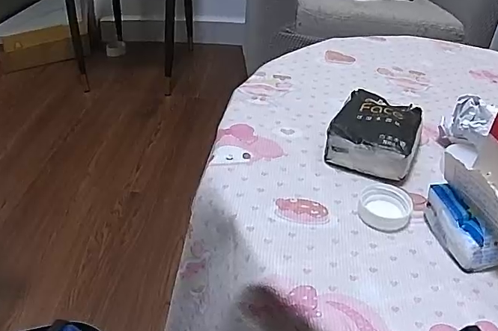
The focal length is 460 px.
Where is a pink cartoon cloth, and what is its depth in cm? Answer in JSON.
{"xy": [310, 321], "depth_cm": 20.2}
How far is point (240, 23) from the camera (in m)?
1.737
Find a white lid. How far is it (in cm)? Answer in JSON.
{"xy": [385, 206], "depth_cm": 25.9}
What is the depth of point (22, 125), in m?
1.289
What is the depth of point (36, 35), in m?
1.650
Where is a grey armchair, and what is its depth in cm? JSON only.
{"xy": [289, 14], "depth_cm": 108.6}
